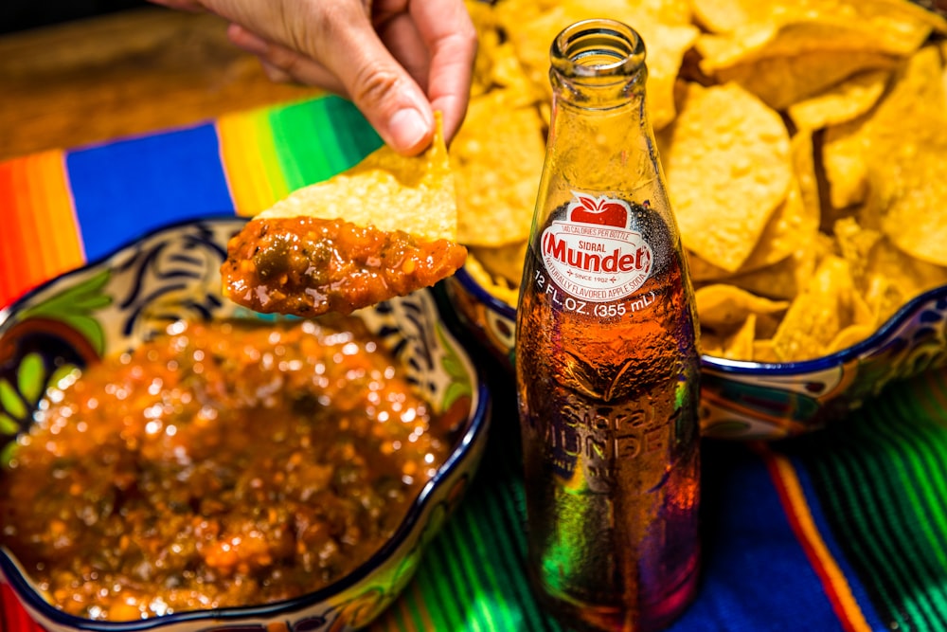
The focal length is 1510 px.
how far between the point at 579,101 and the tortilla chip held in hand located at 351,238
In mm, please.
97
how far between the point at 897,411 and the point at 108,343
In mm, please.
315
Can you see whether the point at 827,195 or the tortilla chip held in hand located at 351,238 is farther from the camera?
point at 827,195
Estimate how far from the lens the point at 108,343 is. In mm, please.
614
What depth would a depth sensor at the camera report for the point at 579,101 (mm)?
416
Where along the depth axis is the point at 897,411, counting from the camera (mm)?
585
